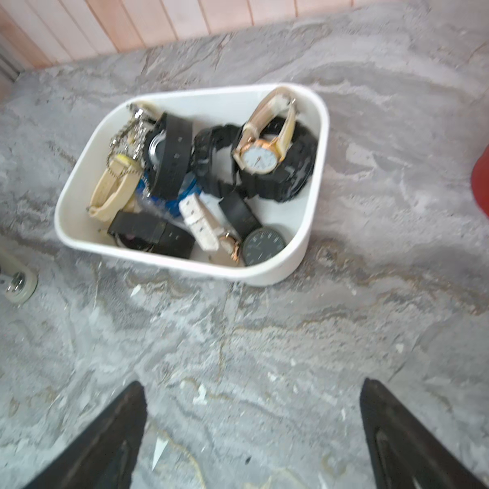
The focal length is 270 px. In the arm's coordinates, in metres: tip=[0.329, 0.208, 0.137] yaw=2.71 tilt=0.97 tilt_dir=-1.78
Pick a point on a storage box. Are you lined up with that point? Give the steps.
Storage box: pixel (211, 106)
Where the gripper would land if lowered straight down: (309, 394)
Gap right in the picture ≈ -0.069 m
Gap up in the picture ≈ 0.236 m
Picture right, in the arm's axes = (cos(yaw), sin(yaw)) = (cos(2.71), sin(2.71)) = (-0.908, 0.418)
Picture up, in the arm's axes = (-sin(yaw), cos(yaw)) = (-0.418, -0.908)
Move = gap right × picture right + gap up × picture up = -0.069 × (-0.908, 0.418) + 0.236 × (-0.418, -0.908) = (-0.036, -0.243) m
New position = tip + move = (0.329, 0.208) + (-0.036, -0.243) = (0.293, -0.035) m
Length of the move = √((-0.036)² + (-0.243)²) = 0.246 m
Lined up (within 0.02 m)? 0.246 ≥ 0.02, so no
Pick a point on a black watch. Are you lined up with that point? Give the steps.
Black watch: pixel (278, 186)
Where the gripper would land if lowered straight down: (309, 394)
Gap right in the picture ≈ -0.007 m
Gap up in the picture ≈ 0.143 m
Picture right, in the arm's axes = (cos(yaw), sin(yaw)) = (cos(2.71), sin(2.71)) = (-0.908, 0.418)
Picture up, in the arm's axes = (-sin(yaw), cos(yaw)) = (-0.418, -0.908)
Move = gap right × picture right + gap up × picture up = -0.007 × (-0.908, 0.418) + 0.143 × (-0.418, -0.908) = (-0.053, -0.133) m
New position = tip + move = (0.329, 0.208) + (-0.053, -0.133) = (0.276, 0.075) m
Length of the move = √((-0.053)² + (-0.133)²) = 0.143 m
Lined up (within 0.02 m)? 0.143 ≥ 0.02, so no
